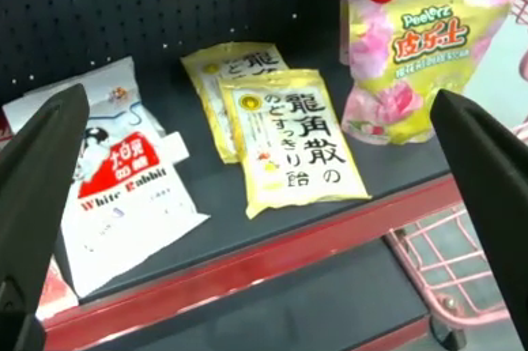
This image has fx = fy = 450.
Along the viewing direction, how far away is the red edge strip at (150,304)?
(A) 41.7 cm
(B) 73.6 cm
A

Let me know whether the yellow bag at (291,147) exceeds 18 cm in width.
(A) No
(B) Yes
A

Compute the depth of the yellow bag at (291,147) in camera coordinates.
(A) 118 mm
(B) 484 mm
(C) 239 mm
B

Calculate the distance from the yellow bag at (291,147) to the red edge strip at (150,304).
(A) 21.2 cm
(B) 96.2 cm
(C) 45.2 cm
A

